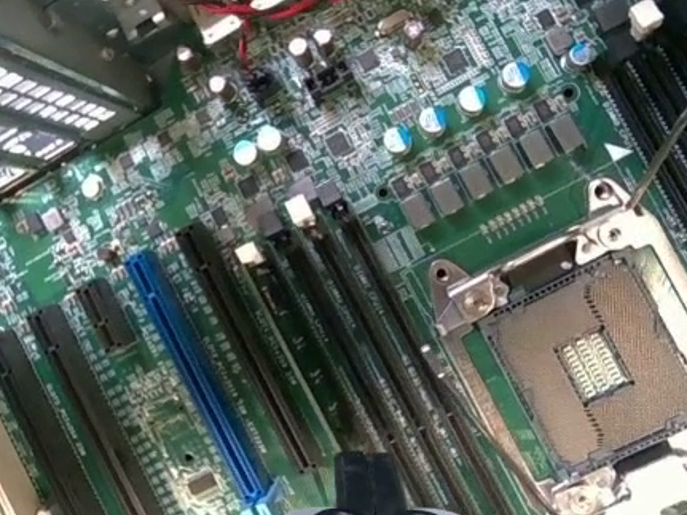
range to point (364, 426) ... 8.3in
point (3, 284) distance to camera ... 8.8in
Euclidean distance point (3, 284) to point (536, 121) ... 7.7in
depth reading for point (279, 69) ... 8.3in
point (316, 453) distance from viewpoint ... 8.4in
